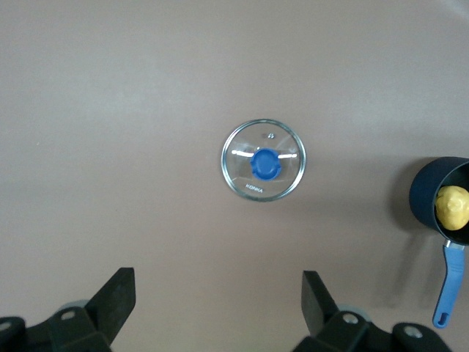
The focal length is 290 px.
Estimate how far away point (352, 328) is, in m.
0.099
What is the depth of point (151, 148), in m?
0.586
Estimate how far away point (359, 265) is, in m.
0.638
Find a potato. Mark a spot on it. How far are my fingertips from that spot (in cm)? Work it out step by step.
Where the fingertips would meet: at (218, 286), depth ≈ 16.4 cm
Potato: at (453, 207), depth ≈ 54.0 cm
Ahead = object depth - fingertip depth = 54.0 - 16.4 = 37.6 cm
Right of the fingertips ≈ 42.6 cm
Down from the fingertips ≈ -0.8 cm
Total distance = √(ahead² + right² + down²) = √(37.6² + 42.6² + (-0.8)²) = 56.8 cm
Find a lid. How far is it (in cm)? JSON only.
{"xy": [264, 159], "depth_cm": 53.9}
